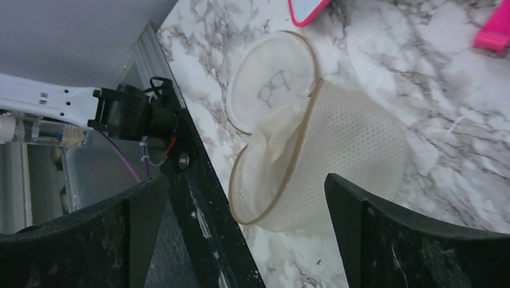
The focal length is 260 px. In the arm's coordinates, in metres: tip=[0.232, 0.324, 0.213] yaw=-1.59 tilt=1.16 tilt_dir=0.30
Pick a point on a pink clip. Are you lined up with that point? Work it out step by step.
Pink clip: pixel (493, 36)
Going straight down, the gripper lands at: (318, 183)
Offset right in the image ≈ 0.145 m
Offset up in the image ≈ 0.130 m
Image right, in the arm's axes = (cos(yaw), sin(yaw)) = (cos(-1.59), sin(-1.59)) = (-0.019, -1.000)
Image up, in the arm's axes = (-sin(yaw), cos(yaw)) = (1.000, -0.019)
Move = offset right · image right + offset up · image up = 0.145 · (-0.019, -1.000) + 0.130 · (1.000, -0.019) = (0.127, -0.147) m
Target = tip + move = (0.232, 0.324) + (0.127, -0.147) = (0.359, 0.177) m
Length of the move = √(0.127² + (-0.147)²) = 0.194 m
Lined up (within 0.02 m)? 0.194 ≥ 0.02, so no
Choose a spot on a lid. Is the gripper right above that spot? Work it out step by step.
Lid: pixel (273, 77)
Going straight down, the gripper lands at: (318, 183)
Offset right in the image ≈ -0.100 m
Offset up in the image ≈ 0.163 m
Image right, in the arm's axes = (cos(yaw), sin(yaw)) = (cos(-1.59), sin(-1.59)) = (-0.019, -1.000)
Image up, in the arm's axes = (-sin(yaw), cos(yaw)) = (1.000, -0.019)
Move = offset right · image right + offset up · image up = -0.100 · (-0.019, -1.000) + 0.163 · (1.000, -0.019) = (0.165, 0.097) m
Target = tip + move = (0.232, 0.324) + (0.165, 0.097) = (0.397, 0.421) m
Length of the move = √(0.165² + 0.097²) = 0.191 m
Lined up (within 0.02 m)? 0.191 ≥ 0.02, so no
